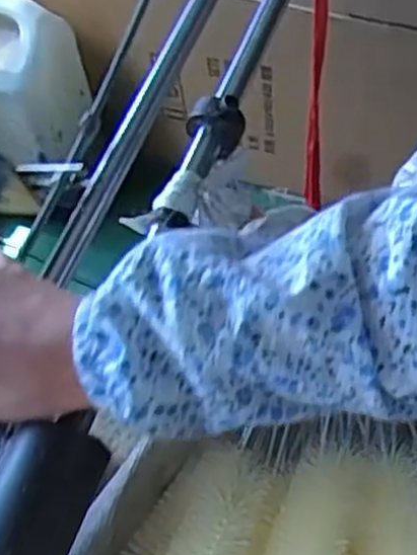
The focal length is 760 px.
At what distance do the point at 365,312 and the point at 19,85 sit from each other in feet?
2.854

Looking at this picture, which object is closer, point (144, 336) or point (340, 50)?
point (144, 336)

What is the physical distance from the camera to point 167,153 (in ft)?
3.968

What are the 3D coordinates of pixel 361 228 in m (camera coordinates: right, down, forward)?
(0.063, -0.020, 0.311)

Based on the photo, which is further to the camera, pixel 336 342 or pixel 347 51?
pixel 347 51

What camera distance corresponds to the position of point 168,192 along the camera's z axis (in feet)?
1.364

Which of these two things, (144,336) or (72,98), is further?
(72,98)

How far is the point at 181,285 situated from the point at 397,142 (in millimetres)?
852

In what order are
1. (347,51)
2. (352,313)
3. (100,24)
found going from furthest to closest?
(100,24)
(347,51)
(352,313)

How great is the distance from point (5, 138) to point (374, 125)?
0.547m

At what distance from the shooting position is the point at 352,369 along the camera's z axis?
0.947 ft

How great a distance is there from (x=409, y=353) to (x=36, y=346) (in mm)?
154

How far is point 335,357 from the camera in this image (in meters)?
0.288

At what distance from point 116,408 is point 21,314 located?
0.196 feet

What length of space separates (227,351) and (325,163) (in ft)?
2.928

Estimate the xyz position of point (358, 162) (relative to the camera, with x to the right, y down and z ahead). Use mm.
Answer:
(222, -169, 1124)

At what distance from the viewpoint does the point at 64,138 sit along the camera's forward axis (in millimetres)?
1186

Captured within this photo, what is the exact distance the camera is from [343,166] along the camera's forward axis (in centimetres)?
113.9

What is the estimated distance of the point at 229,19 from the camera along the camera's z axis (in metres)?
1.055

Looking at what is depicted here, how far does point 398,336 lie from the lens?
0.938ft

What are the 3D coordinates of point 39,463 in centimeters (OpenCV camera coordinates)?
(-7.5, 8.2, 33.5)

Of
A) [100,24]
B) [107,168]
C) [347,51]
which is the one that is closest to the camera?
[107,168]

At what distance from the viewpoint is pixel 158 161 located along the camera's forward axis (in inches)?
47.44
